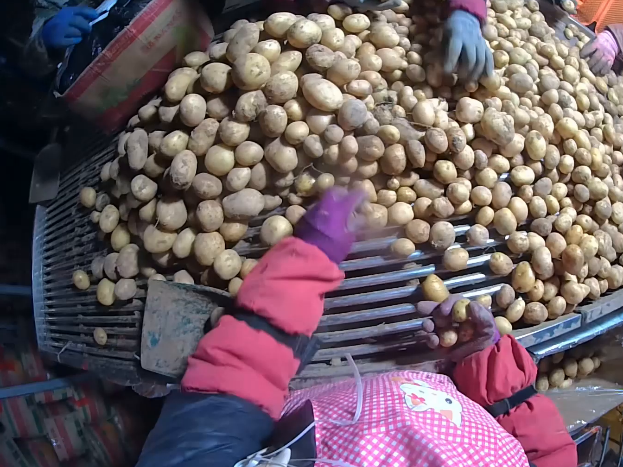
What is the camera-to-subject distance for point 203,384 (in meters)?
0.27

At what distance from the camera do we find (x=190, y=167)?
448mm

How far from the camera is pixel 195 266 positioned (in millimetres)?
569

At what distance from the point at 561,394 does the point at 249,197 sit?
907 millimetres

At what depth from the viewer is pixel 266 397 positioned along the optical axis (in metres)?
0.29

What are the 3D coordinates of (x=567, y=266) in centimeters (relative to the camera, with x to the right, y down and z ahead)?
(44.5, 5.5, 34.9)

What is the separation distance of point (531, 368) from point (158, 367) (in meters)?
0.65

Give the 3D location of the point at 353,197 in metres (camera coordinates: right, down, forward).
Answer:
(0.060, -0.053, 0.414)

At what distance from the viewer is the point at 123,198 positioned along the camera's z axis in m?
0.58

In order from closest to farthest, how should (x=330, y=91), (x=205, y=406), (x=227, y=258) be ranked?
(x=205, y=406)
(x=330, y=91)
(x=227, y=258)

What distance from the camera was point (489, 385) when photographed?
0.29m

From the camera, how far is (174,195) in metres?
0.51

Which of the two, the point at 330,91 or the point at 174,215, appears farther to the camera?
the point at 174,215

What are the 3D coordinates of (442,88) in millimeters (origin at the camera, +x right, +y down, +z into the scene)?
(266, -309, 499)

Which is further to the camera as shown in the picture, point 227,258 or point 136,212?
point 136,212

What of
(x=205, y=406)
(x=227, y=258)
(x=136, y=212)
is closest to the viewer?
(x=205, y=406)

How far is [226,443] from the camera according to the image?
0.635 ft

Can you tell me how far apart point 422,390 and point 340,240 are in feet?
0.74

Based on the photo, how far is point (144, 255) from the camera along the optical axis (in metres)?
0.59

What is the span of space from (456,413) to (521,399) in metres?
0.17

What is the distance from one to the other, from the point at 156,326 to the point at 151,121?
436mm

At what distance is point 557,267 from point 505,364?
0.26 m

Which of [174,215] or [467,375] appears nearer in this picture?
[467,375]
